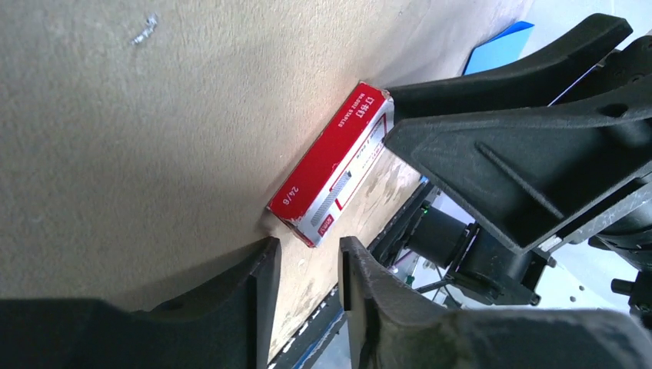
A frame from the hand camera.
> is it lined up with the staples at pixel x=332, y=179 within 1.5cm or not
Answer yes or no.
no
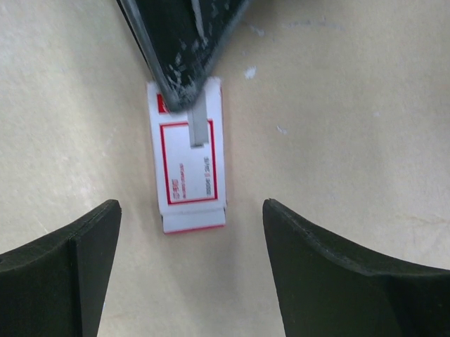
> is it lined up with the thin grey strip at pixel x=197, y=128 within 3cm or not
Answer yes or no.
yes
